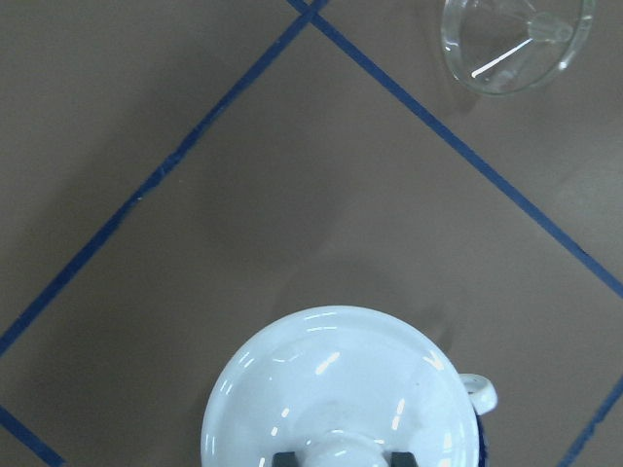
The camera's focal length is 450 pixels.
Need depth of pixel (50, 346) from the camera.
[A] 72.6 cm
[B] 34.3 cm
B
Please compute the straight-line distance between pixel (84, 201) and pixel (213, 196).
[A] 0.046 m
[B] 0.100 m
B
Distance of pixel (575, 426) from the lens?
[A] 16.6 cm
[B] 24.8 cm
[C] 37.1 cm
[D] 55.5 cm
C
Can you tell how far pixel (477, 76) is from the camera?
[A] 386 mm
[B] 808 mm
A
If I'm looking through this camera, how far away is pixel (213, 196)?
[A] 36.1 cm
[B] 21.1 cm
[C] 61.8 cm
A
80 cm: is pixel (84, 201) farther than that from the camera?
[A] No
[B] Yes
A
